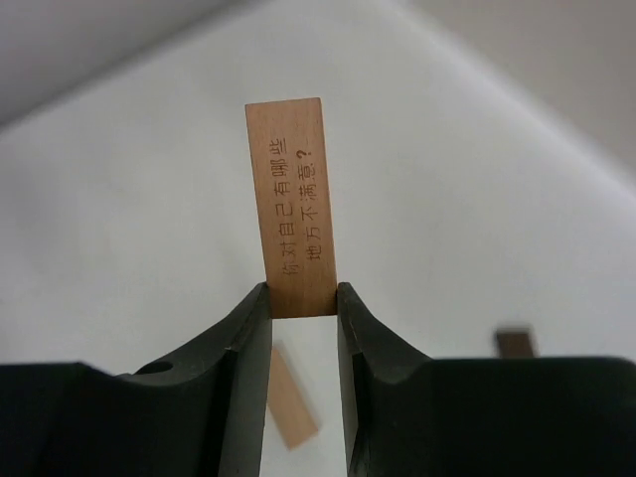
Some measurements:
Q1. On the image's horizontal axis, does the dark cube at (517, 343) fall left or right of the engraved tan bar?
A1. right

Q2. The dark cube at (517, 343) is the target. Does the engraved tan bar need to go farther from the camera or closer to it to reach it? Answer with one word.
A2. farther

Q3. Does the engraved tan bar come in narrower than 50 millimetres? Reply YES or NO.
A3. YES

